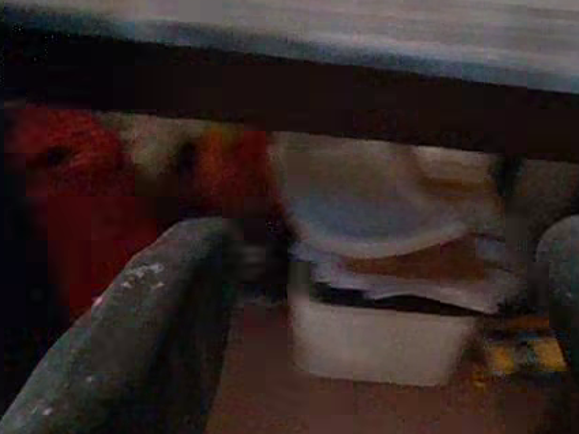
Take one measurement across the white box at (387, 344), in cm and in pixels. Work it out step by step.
Real size ~ 28.6 cm
Endpoints: (289, 314), (456, 365)
Apparent size = sqrt((456 - 289)**2 + (365 - 314)**2) = 175 px
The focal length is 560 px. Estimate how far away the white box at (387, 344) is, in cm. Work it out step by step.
Distance = focal length * real size / apparent size = 560 * 28.6 / 175 = 91.5 cm
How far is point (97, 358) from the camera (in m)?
0.061
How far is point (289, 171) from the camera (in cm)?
89.1
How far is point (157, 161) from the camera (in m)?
0.908
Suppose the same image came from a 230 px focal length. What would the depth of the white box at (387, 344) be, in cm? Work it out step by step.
Distance = focal length * real size / apparent size = 230 * 28.6 / 175 = 37.6 cm
